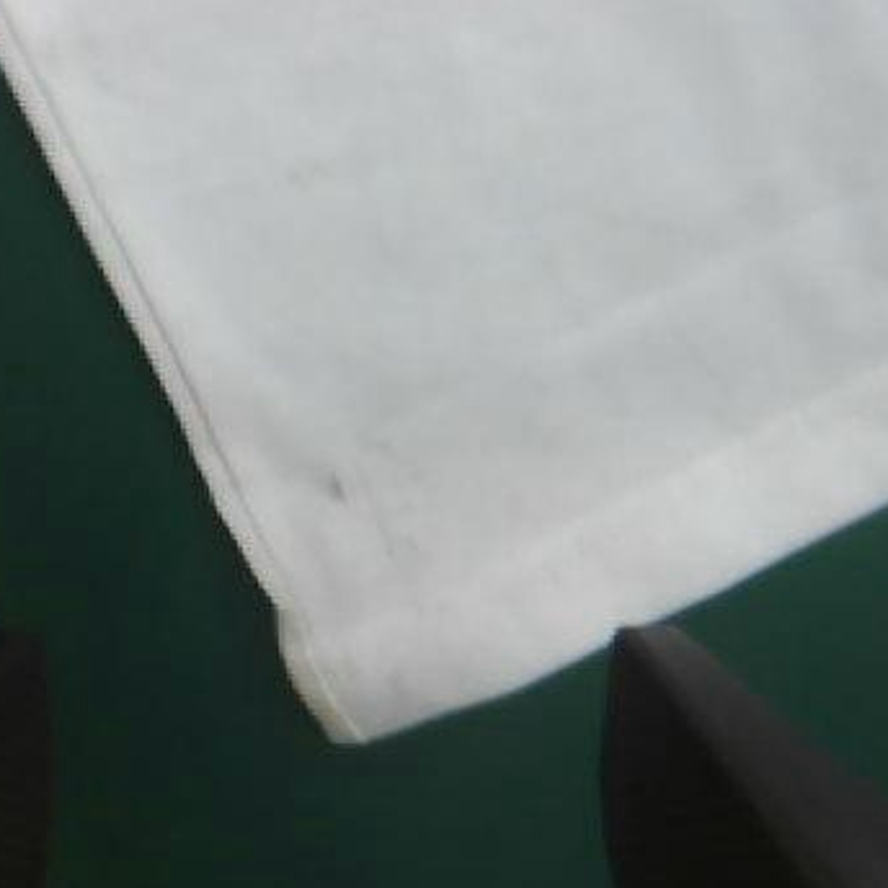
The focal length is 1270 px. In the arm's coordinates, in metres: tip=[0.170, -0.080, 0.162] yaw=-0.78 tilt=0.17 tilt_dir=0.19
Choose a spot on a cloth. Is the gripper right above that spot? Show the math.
Cloth: at (584, 207)
Where the gripper would land: (286, 484)
Gap right in the image ≈ 0.046 m
Gap up in the image ≈ 0.040 m
Image right, in the arm's axes = (cos(yaw), sin(yaw)) = (cos(-0.78), sin(-0.78)) = (0.711, -0.703)
Image up, in the arm's axes = (-sin(yaw), cos(yaw)) = (0.703, 0.711)
Move = gap right × image right + gap up × image up = 0.046 × (0.711, -0.703) + 0.040 × (0.703, 0.711) = (0.061, -0.004) m
New position = tip + move = (0.170, -0.080) + (0.061, -0.004) = (0.231, -0.084) m
Distance to move = √(0.061² + (-0.004)²) = 0.061 m
Lined up (within 0.02 m)? 0.061 ≥ 0.02, so no
